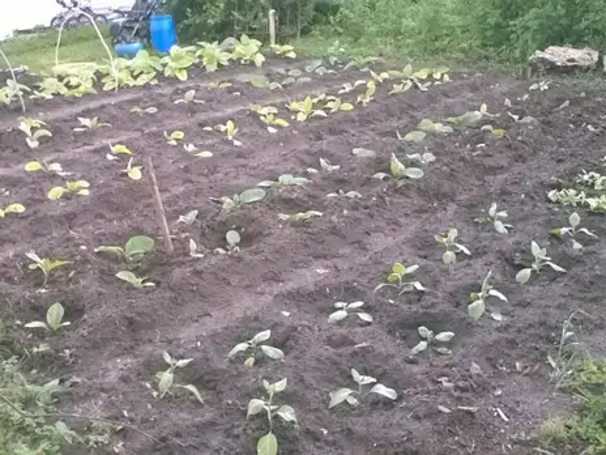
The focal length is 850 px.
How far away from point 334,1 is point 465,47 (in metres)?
2.29

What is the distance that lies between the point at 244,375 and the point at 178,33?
27.6 feet

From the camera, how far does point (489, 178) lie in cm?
567

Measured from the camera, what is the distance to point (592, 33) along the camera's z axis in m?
8.87

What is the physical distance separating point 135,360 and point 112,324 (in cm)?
29

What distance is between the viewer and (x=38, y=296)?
13.4 feet

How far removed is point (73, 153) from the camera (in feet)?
20.0

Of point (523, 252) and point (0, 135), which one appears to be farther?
point (0, 135)

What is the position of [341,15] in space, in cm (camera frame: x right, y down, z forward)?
(49, -273, 1096)

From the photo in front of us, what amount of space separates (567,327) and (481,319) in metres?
0.37

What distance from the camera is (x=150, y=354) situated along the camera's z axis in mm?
3648

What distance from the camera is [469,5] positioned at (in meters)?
9.74

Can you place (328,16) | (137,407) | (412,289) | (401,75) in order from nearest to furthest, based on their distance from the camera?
(137,407) → (412,289) → (401,75) → (328,16)

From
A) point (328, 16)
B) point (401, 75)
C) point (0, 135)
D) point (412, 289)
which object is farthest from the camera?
point (328, 16)

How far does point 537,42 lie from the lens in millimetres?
8905

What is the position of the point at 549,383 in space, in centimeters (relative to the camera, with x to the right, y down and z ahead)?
(98, 62, 344)

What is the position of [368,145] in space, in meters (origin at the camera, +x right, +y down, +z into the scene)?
(0.48, -0.59, 6.20)

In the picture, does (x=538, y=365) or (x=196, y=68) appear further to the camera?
(x=196, y=68)

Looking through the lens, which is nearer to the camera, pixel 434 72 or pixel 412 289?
pixel 412 289

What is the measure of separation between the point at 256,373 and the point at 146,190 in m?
2.26

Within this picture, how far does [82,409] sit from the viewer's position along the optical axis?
10.8 feet

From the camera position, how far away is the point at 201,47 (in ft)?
33.0

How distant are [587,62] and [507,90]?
1.11m
